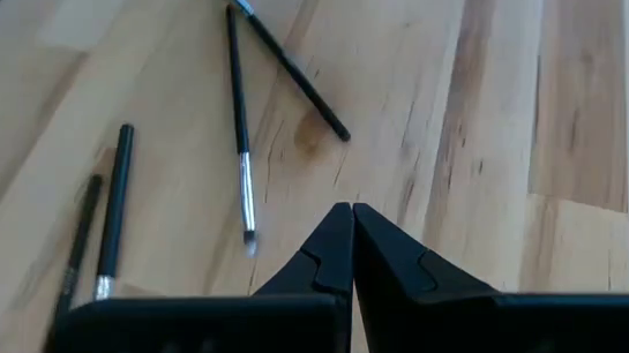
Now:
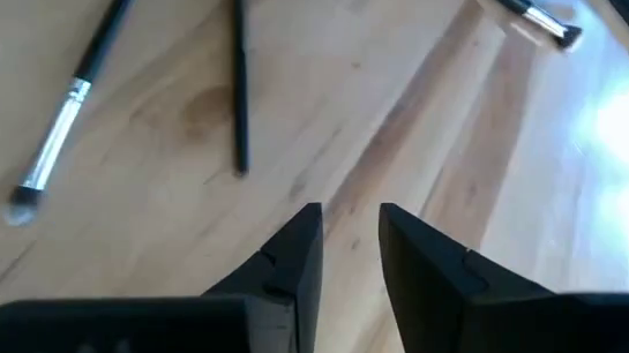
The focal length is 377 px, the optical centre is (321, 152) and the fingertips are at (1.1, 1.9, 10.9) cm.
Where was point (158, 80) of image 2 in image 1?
[271, 127]
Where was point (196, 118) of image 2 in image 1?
[306, 139]
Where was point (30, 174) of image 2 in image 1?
[246, 222]
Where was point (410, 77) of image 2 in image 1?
[462, 6]
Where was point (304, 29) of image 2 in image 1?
[348, 26]
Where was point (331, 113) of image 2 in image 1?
[404, 74]
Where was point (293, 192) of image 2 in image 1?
[405, 151]
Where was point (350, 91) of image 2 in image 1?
[412, 49]
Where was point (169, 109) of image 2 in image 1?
[287, 143]
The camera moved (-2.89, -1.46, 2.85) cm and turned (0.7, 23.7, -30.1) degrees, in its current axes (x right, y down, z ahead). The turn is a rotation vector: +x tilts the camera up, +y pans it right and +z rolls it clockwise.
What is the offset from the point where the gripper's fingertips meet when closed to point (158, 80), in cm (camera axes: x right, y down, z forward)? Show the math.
In image 1: (271, 127)
Lens distortion: small
With the camera's turn undone = (271, 127) rotated by (-0.7, -23.7, 30.1) degrees = (123, 59)
Disparity in x = 123 − 158 = -35 px
Pixels from centre = 123 − 321 = -198 px
Depth = (focal length × move right − pixels from centre × move ahead) ÷ disparity = (377 × (-2.89) − (-198) × 2.85) ÷ (-35) = (-1089.53 − (-564.3)) ÷ (-35) = -525.23 ÷ (-35) = 15.0 cm
Right of the camera = (x − centre x) × depth ÷ focal length = (158 − 321) × 15.0 ÷ 377 = -6.5 cm
Down from the camera = (y − centre y) × depth ÷ focal length = (80 − 152) × 15.0 ÷ 377 = -2.9 cm
From the fingertips = (right, down, depth) − fingertips = (-6.5, -2.9, 15.0) − (1.1, 1.9, 10.9) = (-7.6, -4.8, 4.1) cm
Between the fingers? no
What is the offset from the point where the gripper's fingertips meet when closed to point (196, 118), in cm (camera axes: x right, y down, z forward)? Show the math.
In image 1: (306, 139)
Lens distortion: small
With the camera's turn undone = (306, 139) rotated by (-0.7, -23.7, 30.1) degrees = (154, 93)
Disparity in x = 154 − 196 = -42 px
Pixels from centre = 154 − 321 = -167 px
Depth = (focal length × move right − pixels from centre × move ahead) ÷ disparity = (377 × (-2.89) − (-167) × 2.85) ÷ (-42) = (-1089.53 − (-475.95)) ÷ (-42) = -613.58 ÷ (-42) = 14.6 cm
Right of the camera = (x − centre x) × depth ÷ focal length = (196 − 321) × 14.6 ÷ 377 = -4.8 cm
Down from the camera = (y − centre y) × depth ÷ focal length = (118 − 152) × 14.6 ÷ 377 = -1.3 cm
From the fingertips = (right, down, depth) − fingertips = (-4.8, -1.3, 14.6) − (1.1, 1.9, 10.9) = (-5.9, -3.2, 3.7) cm
Between the fingers? no
